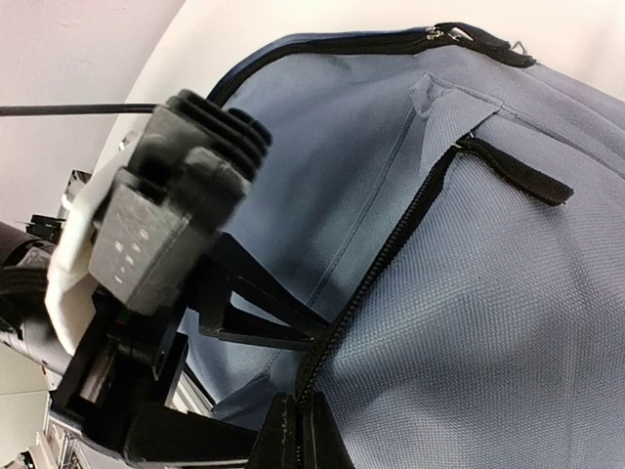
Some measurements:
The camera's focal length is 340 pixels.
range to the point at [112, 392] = 10.3 cm
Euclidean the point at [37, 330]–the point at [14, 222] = 66.9 cm
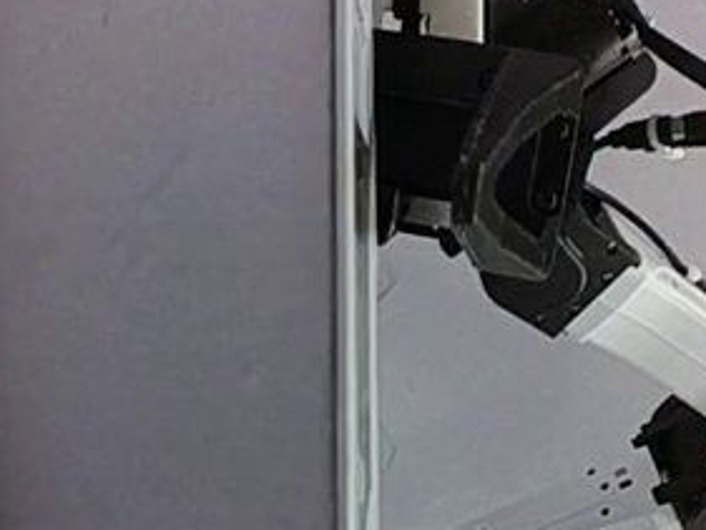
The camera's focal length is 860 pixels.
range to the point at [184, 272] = 7.6 cm
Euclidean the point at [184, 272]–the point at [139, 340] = 0.8 cm
